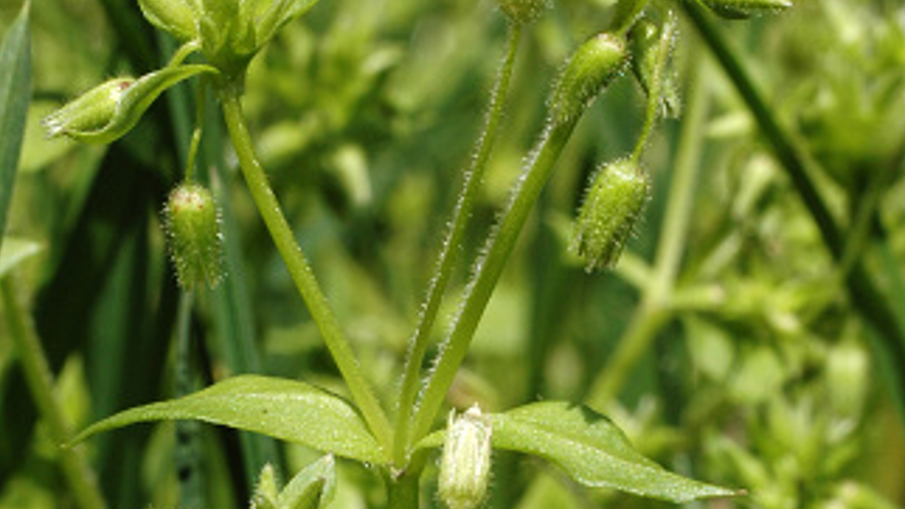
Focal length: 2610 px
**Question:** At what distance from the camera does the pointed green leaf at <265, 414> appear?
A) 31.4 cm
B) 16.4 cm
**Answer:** B

